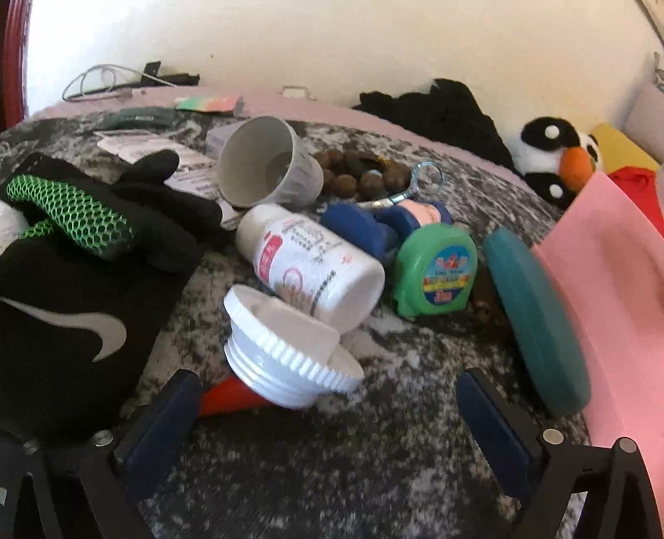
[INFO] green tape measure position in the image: (436, 272)
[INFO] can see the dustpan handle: 0
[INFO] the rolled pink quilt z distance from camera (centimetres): not in view
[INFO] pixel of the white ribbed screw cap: (286, 356)
